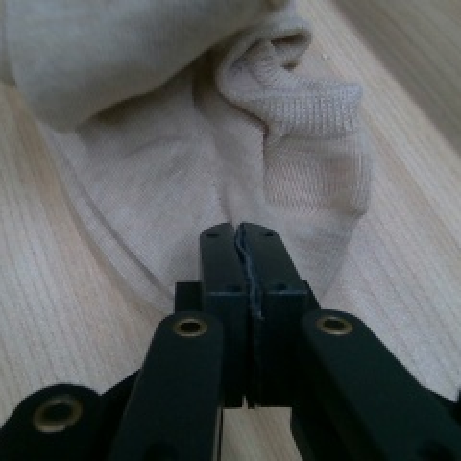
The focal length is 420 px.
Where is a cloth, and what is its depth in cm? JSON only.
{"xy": [225, 141], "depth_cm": 10.8}
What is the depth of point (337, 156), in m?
0.10
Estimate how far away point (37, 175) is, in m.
0.13
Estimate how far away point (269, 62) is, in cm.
10.7
